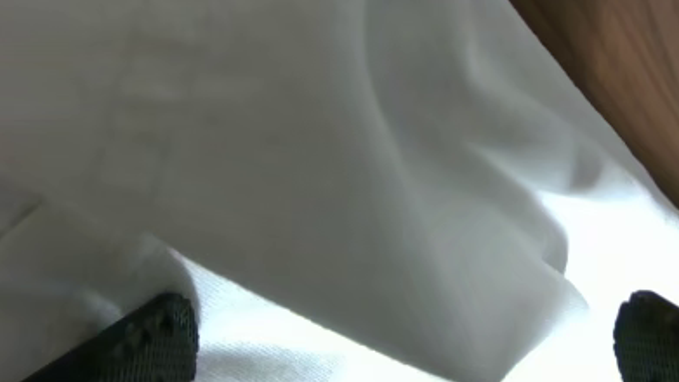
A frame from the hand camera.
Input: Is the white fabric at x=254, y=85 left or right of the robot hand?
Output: left
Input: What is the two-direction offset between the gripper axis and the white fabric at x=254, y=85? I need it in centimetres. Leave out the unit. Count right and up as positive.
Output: [-2.2, 3.9]
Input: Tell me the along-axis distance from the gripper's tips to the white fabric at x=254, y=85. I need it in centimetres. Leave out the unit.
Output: 0.9
